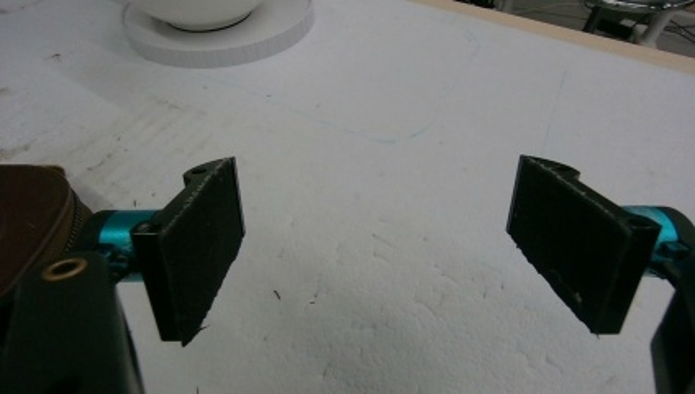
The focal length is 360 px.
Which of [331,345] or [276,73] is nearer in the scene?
[331,345]

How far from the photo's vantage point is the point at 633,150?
225mm

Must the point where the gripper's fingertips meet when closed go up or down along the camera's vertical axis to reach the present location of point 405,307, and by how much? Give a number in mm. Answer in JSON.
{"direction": "down", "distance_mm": 41}

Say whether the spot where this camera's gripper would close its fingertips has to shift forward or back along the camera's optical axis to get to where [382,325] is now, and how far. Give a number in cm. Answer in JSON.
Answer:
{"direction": "forward", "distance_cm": 4.1}

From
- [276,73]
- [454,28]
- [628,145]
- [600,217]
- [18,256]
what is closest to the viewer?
[600,217]

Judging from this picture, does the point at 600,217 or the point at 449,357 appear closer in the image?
the point at 600,217

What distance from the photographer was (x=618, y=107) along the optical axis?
0.25 meters

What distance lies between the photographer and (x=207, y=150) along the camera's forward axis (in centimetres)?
22.0

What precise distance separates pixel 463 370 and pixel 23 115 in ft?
1.02

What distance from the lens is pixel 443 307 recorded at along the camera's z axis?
15.9cm

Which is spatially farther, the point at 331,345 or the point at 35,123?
the point at 35,123

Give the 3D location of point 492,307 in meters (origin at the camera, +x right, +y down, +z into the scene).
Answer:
(0.066, 0.049, 0.159)

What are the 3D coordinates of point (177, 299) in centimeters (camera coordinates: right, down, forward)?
(-3.5, 2.1, 7.4)

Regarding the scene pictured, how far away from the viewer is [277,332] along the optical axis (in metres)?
0.15

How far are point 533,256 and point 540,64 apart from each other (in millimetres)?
251

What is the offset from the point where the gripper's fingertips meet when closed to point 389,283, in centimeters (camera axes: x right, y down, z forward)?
(1.1, 3.1, 5.3)

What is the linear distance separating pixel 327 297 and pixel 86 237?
0.10m

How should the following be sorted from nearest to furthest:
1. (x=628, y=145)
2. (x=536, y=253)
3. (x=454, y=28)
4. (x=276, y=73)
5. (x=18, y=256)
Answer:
1. (x=536, y=253)
2. (x=18, y=256)
3. (x=628, y=145)
4. (x=276, y=73)
5. (x=454, y=28)

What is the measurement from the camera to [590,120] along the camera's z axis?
24.3 centimetres

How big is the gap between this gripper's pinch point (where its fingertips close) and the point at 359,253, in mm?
66

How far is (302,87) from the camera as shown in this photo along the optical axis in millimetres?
264

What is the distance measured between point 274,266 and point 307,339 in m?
0.04

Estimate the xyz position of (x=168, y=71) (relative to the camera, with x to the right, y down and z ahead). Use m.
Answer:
(-0.139, -0.098, 0.275)

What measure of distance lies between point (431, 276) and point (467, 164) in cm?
8.1

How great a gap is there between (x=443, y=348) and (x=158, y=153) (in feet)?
0.63

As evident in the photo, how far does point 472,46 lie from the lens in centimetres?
30.5

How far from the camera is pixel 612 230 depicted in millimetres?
73
